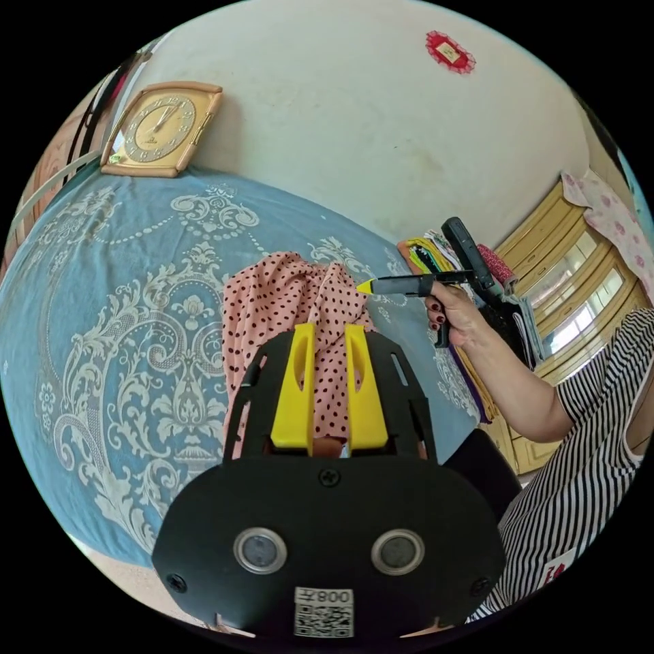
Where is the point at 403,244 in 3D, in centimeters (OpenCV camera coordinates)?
(48.7, -57.0, 110.9)

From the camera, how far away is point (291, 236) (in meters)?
0.567

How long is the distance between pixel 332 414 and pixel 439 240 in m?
1.105

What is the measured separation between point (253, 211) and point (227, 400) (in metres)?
0.593

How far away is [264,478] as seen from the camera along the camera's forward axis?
0.149 feet

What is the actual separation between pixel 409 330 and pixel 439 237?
69.4cm

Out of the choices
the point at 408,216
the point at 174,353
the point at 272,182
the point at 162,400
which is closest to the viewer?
the point at 162,400

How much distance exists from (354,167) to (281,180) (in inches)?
14.49

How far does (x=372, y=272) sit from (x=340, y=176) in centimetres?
55.5

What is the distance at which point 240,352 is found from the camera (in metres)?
0.268

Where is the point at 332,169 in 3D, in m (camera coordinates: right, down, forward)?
(0.018, -0.793, 0.729)

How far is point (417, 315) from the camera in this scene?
74.9 centimetres

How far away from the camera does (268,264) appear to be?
360 mm

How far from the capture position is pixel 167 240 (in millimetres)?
310

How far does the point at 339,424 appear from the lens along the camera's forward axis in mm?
267

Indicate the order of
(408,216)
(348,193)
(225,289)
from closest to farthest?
(225,289) → (348,193) → (408,216)

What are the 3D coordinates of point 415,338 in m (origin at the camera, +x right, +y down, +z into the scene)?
(0.303, 0.018, 0.628)

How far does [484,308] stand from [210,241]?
1.573 meters

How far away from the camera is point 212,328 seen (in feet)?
0.937

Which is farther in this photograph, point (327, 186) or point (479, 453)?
point (327, 186)

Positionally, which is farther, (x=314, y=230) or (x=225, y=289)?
(x=314, y=230)

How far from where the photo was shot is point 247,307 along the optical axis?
1.020ft
